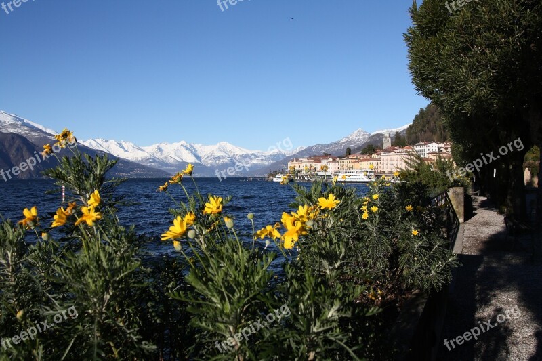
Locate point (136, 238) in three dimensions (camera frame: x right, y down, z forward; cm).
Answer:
(-88, 38, 235)

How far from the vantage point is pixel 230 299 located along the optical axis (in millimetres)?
1673

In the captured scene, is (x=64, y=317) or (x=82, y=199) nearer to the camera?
(x=64, y=317)

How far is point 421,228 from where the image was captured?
5402 millimetres

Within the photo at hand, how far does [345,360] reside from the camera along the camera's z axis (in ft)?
6.05

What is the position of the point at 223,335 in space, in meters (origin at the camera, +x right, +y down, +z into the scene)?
(-0.23, 0.76, 1.76)

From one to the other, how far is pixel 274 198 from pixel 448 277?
3997 cm

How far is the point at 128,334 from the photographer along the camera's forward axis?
5.49 ft

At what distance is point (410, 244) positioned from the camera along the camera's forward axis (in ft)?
15.3

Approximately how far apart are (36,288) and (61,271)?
1.73 feet

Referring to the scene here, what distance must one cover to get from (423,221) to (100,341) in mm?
5566

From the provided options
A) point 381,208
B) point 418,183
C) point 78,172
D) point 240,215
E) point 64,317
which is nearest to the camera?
point 64,317

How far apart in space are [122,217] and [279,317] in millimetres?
20832

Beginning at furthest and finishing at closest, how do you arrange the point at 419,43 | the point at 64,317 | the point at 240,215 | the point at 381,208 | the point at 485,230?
the point at 240,215
the point at 485,230
the point at 419,43
the point at 381,208
the point at 64,317

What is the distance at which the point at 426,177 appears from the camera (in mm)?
15422

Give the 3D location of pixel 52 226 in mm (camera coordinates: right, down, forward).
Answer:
(-1243, 262, 2047)

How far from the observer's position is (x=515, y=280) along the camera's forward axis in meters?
7.05

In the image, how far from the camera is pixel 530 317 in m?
5.40

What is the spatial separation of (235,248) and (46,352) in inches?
40.1

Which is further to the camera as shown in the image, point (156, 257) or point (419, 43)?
point (419, 43)

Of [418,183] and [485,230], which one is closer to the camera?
[418,183]

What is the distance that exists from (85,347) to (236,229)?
1129 mm

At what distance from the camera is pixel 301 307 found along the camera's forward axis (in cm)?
166
